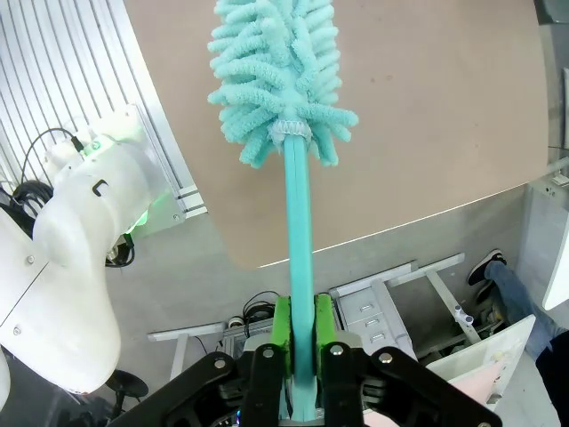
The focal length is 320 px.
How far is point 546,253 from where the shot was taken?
115.8cm

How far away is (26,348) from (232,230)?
1.035 feet

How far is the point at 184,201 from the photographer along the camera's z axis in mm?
565

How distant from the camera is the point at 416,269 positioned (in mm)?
1356

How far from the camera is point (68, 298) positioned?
26.7cm

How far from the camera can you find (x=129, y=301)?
1.48 metres

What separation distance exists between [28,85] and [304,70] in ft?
1.92

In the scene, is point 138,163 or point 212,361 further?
point 138,163

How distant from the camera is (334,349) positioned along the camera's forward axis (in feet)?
0.33

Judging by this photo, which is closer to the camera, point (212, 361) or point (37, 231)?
point (212, 361)

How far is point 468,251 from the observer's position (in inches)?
53.98

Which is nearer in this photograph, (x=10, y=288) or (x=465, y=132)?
(x=10, y=288)

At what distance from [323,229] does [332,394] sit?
0.39 metres

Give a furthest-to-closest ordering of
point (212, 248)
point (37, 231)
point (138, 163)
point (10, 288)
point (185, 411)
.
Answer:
point (212, 248), point (138, 163), point (37, 231), point (10, 288), point (185, 411)

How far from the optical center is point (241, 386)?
0.09m

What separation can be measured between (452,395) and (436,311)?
65.45 inches

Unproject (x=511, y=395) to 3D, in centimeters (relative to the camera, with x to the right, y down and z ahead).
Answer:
(114.4, 83.4, 110.3)

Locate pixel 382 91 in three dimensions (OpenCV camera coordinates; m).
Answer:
(0.135, -0.165, 0.370)

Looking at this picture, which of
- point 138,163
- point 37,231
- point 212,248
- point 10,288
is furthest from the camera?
point 212,248

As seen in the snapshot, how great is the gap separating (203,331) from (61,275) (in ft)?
4.43

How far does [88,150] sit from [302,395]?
529 mm

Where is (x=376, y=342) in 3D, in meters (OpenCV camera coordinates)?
(0.362, 0.426, 1.070)

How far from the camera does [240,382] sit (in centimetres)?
9.3
